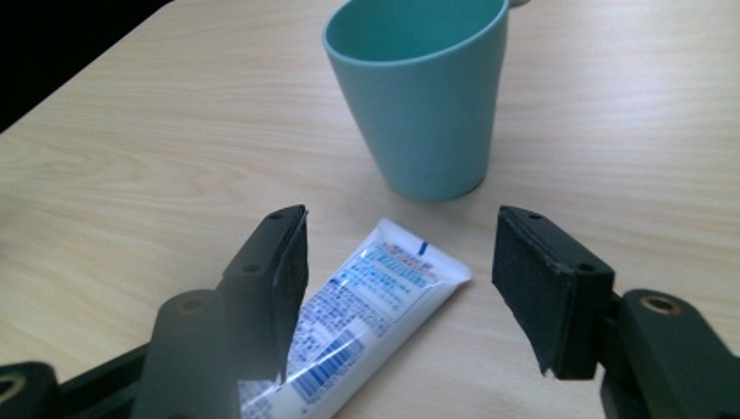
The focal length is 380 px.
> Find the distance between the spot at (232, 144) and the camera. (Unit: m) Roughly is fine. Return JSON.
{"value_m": 0.32}
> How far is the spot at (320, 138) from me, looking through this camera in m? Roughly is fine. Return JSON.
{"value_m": 0.30}
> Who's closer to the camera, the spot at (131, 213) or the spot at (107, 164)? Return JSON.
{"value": "spot at (131, 213)"}
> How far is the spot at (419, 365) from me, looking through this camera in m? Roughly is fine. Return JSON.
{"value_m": 0.17}
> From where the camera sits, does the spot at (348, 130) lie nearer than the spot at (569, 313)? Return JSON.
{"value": false}
